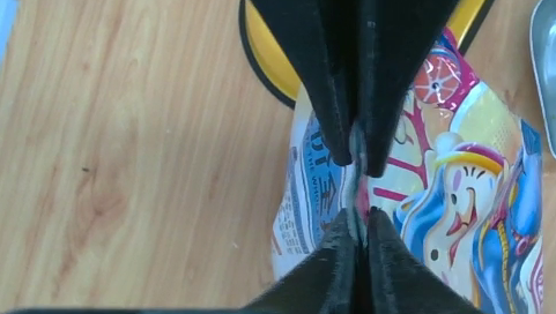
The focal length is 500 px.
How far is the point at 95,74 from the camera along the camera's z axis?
525mm

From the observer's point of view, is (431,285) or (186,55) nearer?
(431,285)

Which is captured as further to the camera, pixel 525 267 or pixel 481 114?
pixel 525 267

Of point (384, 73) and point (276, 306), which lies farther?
point (384, 73)

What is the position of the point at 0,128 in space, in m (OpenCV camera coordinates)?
(-0.273, -0.028, 0.553)

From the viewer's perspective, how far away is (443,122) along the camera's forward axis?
194 millimetres

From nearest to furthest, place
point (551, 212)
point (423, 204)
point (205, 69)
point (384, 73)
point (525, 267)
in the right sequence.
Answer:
point (384, 73), point (423, 204), point (525, 267), point (551, 212), point (205, 69)

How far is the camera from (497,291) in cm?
24.0

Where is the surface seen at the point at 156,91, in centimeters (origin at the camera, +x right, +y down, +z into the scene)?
(-11.1, -6.2, 50.0)

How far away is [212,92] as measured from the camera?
480mm

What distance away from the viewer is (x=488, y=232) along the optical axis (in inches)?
8.94

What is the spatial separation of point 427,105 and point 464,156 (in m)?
0.028

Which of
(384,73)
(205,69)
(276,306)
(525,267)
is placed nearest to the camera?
(276,306)

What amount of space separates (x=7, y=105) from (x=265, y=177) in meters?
0.286

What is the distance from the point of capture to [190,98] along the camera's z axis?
1.597ft

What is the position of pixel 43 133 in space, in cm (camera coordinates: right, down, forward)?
(-22.5, -2.3, 53.5)

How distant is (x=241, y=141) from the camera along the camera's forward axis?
464mm

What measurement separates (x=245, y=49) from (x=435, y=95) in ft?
0.991

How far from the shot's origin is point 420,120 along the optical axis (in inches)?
7.47

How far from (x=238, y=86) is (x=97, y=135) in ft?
0.486

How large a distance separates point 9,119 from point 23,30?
9.3 centimetres

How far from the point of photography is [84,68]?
0.530m

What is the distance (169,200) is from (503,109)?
1.116 feet
